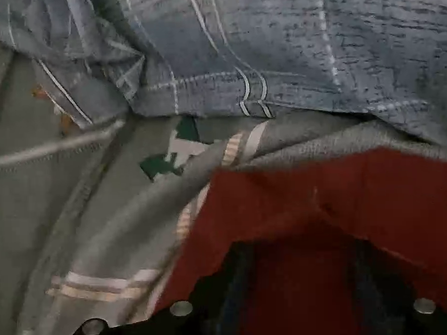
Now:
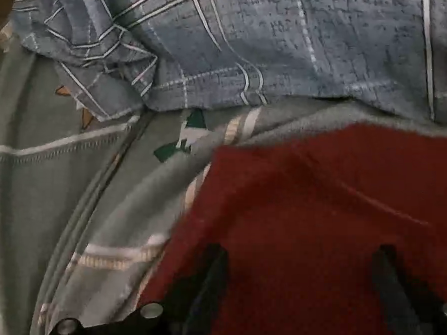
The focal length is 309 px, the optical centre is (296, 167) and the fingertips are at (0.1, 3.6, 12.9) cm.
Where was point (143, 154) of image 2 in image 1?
[128, 166]
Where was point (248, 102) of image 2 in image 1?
[249, 113]
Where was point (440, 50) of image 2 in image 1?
out of view
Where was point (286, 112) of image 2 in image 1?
[295, 130]
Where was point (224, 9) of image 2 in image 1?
[226, 5]
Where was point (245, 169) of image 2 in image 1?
[248, 194]
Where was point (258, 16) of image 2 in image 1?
[269, 16]
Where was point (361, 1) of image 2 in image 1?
[400, 7]
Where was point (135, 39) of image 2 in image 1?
[119, 35]
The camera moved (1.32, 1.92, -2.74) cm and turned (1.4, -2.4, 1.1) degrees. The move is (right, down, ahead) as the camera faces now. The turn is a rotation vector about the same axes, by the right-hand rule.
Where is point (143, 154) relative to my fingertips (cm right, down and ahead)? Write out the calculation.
In image 1: (128, 166)
Lens distortion: large, but it has little effect on this depth
With the camera's turn undone = (128, 166) rotated by (-1.4, 2.4, -1.1) degrees = (144, 177)
Shift in y = 177 - 154 = 23 px
Pixels from centre = 177 - 167 = 10 px
Depth = (focal length * move down - pixels from centre * move ahead) / shift = (309 * 1.92 - 10 * (-2.74)) / 23 = (593.28 - (-27.4)) / 23 = 620.68 / 23 = 27.0 cm
Right of the camera ≈ -14.6 cm
Down from the camera ≈ -1.2 cm
Offset = (right, down, depth) - fingertips = (-14.6, -1.2, 27.0) - (0.1, 3.6, 12.9) = (-14.7, -4.8, 14.1) cm
Between the fingers? no
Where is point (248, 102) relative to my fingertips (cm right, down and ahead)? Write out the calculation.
In image 1: (249, 113)
Lens distortion: small
With the camera's turn undone = (249, 113) rotated by (-1.4, 2.4, -1.1) degrees = (261, 122)
Shift in y = 122 - 102 = 20 px
Pixels from centre = 122 - 167 = -45 px
Depth = (focal length * move down - pixels from centre * move ahead) / shift = (309 * 1.92 - (-45) * (-2.74)) / 20 = (593.28 - 123.3) / 20 = 469.98 / 20 = 23.5 cm
Right of the camera = (x - centre x) * depth / focal length = (248 - 296) * 23.5 / 309 = -3.7 cm
Down from the camera = (y - centre y) * depth / focal length = (102 - 167) * 23.5 / 309 = -4.9 cm
Offset = (right, down, depth) - fingertips = (-3.7, -4.9, 23.5) - (0.1, 3.6, 12.9) = (-3.8, -8.5, 10.6) cm
Between the fingers? no
